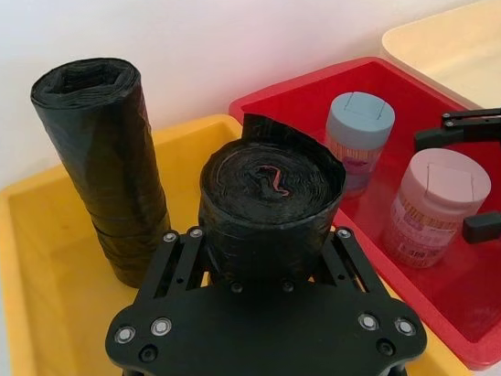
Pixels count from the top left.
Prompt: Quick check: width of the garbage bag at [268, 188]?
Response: 4.7 centimetres

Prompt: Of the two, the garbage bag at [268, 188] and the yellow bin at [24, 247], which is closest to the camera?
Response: The garbage bag

